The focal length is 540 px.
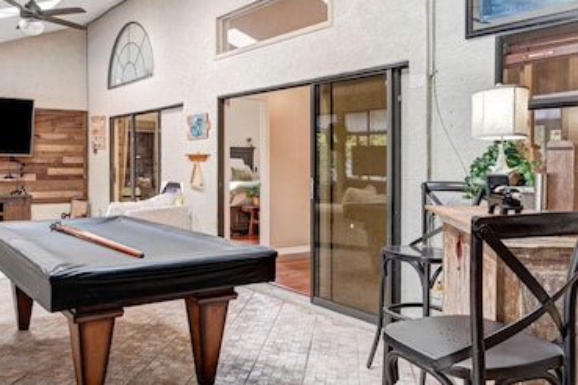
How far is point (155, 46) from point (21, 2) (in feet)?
5.84

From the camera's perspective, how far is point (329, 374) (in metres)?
3.25

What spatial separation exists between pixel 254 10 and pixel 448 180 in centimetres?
287

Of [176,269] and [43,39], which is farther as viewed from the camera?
[43,39]

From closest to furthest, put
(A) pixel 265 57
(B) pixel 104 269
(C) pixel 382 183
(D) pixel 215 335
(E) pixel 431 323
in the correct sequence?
(E) pixel 431 323, (B) pixel 104 269, (D) pixel 215 335, (C) pixel 382 183, (A) pixel 265 57

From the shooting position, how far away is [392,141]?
13.5 feet

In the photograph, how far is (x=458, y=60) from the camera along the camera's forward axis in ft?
12.1

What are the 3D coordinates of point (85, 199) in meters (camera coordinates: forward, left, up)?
(9.27, 3.65, -0.13)

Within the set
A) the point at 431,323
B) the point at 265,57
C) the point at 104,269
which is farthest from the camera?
the point at 265,57

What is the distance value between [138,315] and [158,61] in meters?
3.97

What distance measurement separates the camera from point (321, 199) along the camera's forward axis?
4856mm

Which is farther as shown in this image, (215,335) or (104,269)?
(215,335)

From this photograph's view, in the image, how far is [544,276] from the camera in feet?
6.80

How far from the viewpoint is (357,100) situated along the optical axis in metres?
4.47

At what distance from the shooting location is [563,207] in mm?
2320

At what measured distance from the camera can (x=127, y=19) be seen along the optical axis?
25.7ft

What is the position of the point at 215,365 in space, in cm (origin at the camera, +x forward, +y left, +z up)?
(295, 41, -94)

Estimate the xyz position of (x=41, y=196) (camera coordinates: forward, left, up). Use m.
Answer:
(8.89, 4.30, -0.07)

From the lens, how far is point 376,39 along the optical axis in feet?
13.7

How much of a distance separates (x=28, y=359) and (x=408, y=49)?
330 cm

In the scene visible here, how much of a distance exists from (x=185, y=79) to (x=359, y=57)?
2855 mm

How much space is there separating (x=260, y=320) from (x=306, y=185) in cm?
357

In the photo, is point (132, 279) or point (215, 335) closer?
point (132, 279)
